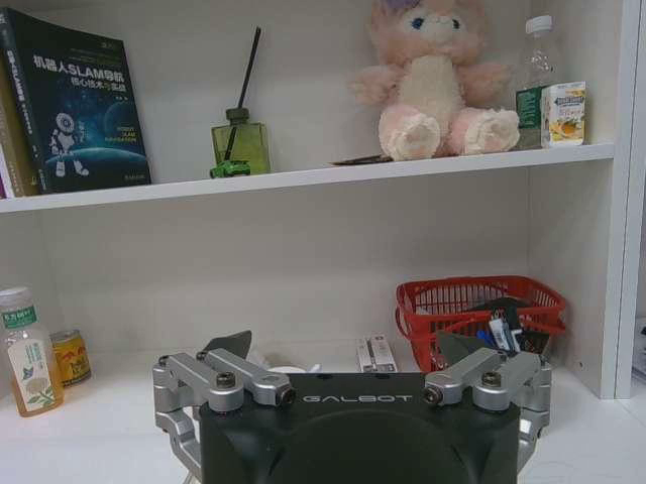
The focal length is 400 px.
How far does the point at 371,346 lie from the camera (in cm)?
72.1

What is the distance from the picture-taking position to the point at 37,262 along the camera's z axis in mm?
791

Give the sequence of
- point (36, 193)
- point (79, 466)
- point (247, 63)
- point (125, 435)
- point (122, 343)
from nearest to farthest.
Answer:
point (79, 466), point (125, 435), point (36, 193), point (247, 63), point (122, 343)

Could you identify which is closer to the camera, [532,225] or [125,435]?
[125,435]

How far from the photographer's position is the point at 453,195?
73.2cm

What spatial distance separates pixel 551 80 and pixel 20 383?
2.973 feet

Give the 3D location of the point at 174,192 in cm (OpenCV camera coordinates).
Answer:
(-17.8, -6.5, 46.9)

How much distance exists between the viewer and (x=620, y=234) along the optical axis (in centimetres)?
49.4

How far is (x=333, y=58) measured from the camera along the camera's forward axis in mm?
697

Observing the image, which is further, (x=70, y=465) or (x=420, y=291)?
(x=420, y=291)

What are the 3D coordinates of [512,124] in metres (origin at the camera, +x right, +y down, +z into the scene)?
(0.245, -0.160, 0.515)

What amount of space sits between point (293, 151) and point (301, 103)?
0.087m

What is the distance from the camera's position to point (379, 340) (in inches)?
29.19

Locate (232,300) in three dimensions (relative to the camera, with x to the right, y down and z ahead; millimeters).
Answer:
(-187, 109, 808)

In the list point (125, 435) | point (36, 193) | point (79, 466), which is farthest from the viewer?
point (36, 193)

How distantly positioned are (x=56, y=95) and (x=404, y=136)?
530mm

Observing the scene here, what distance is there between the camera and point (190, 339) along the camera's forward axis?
0.834 m

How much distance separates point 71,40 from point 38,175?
22.9 cm

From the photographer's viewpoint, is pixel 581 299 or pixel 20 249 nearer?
pixel 581 299

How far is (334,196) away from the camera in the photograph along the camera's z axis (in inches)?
29.42

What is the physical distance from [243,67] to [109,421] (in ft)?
2.056

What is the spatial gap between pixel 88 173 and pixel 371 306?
552 millimetres

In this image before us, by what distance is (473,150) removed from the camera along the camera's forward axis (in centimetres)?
53.0
